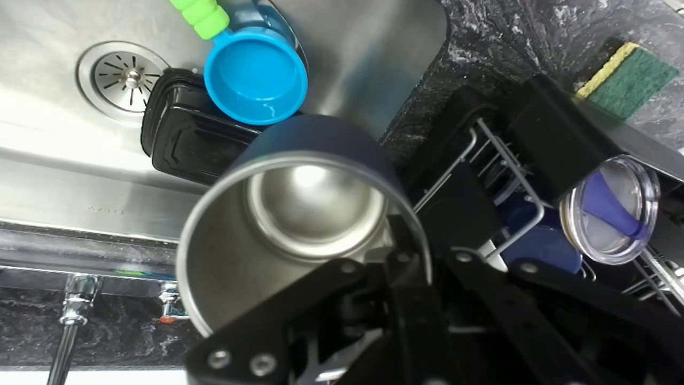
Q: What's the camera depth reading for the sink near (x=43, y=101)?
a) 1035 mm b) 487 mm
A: b)
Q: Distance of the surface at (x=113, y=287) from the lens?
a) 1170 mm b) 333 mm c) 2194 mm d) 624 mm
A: d)
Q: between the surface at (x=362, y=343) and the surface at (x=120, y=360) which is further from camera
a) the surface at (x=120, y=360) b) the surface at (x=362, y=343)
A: a)
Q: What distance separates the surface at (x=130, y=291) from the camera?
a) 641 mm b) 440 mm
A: a)
